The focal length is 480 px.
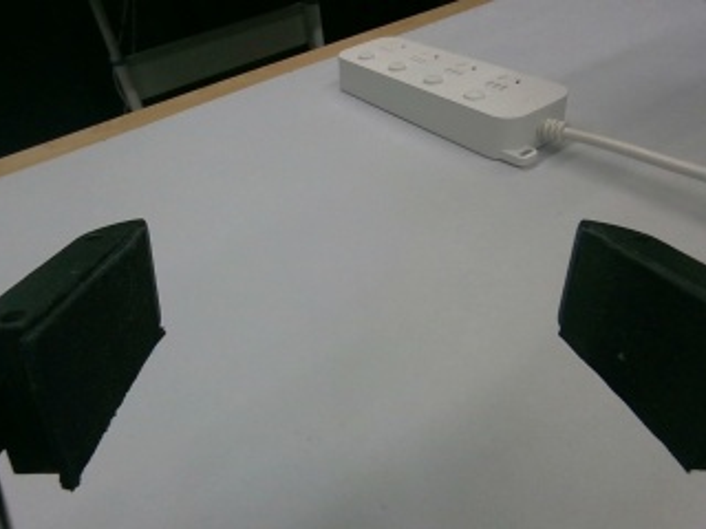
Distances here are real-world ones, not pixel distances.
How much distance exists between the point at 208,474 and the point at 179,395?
0.142ft

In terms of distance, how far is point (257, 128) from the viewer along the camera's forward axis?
42.1 cm

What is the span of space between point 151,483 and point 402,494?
9.8 centimetres

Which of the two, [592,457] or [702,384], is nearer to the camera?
[702,384]

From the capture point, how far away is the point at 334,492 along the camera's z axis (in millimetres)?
177

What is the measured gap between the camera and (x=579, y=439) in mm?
185

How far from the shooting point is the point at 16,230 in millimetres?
336

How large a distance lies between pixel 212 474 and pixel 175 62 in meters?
1.363

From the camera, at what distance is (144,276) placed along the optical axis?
0.296 ft

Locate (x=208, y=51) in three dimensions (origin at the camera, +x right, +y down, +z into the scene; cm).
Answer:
(-40.3, -59.3, 130.7)

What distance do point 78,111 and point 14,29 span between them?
0.999ft

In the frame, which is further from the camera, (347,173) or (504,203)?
(347,173)

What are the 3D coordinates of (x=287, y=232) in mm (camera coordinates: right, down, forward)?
(-41, -20, 301)

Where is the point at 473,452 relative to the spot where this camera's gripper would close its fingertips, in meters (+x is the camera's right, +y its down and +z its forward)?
(0.042, 0.070, 0.072)

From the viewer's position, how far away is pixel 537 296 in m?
0.241

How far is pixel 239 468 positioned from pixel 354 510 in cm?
4.8

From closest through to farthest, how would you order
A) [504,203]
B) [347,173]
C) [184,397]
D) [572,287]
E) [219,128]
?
1. [572,287]
2. [184,397]
3. [504,203]
4. [347,173]
5. [219,128]

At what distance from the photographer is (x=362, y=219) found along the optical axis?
0.996 feet

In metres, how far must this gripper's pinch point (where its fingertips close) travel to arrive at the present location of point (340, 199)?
0.215

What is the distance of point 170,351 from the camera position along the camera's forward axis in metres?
0.236

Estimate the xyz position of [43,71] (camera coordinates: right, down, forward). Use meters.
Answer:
(-1.069, -0.667, 1.583)

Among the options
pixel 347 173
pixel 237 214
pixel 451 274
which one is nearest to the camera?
pixel 451 274

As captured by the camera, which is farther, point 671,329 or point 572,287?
point 572,287

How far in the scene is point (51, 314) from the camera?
66 millimetres

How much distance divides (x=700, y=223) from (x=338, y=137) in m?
0.247

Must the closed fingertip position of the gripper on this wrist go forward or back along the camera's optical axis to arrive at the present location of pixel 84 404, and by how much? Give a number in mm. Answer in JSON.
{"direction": "back", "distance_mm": 39}

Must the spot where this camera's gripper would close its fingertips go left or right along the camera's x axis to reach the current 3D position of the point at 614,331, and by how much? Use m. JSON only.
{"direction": "right", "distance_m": 0.043}
